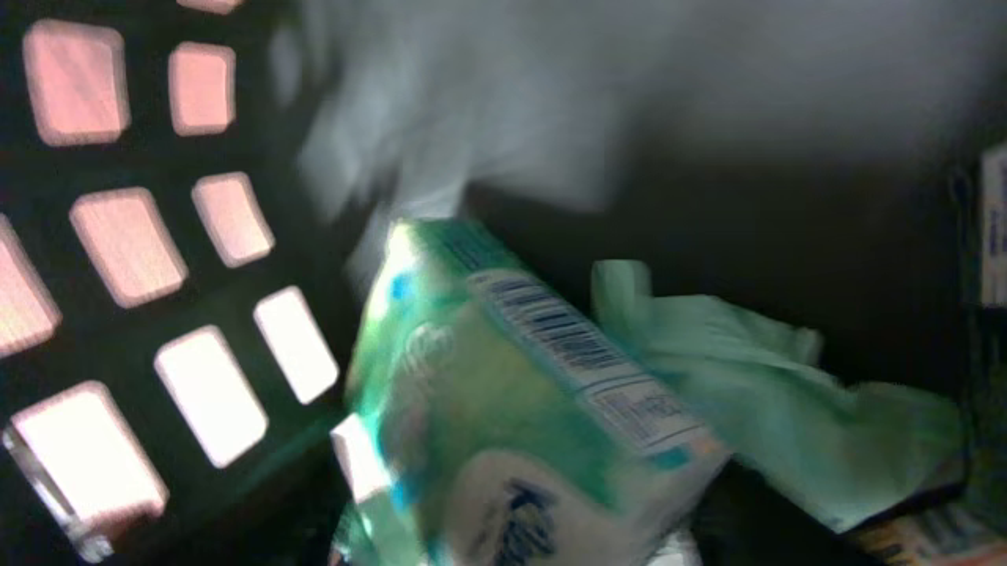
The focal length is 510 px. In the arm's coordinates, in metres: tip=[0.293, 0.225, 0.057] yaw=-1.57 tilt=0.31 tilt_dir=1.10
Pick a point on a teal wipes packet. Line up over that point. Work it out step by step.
Teal wipes packet: pixel (529, 456)
Spot straight below the gripper: (502, 464)
Gap right in the picture ≈ 0.009 m
Gap up in the picture ≈ 0.015 m
Picture right, in the arm's axes = (cos(yaw), sin(yaw)) = (cos(-1.57), sin(-1.57)) = (0.001, -1.000)
Picture up, in the arm's axes = (-sin(yaw), cos(yaw)) = (1.000, 0.001)
Move = gap right × picture right + gap up × picture up = 0.009 × (0.001, -1.000) + 0.015 × (1.000, 0.001) = (0.015, -0.009) m
Goal = tip + move = (0.293, 0.225) + (0.015, -0.009) = (0.308, 0.216) m
Length of the move = √(0.015² + (-0.009)²) = 0.017 m
Already lined up (within 0.02 m)? 0.017 < 0.02, so yes
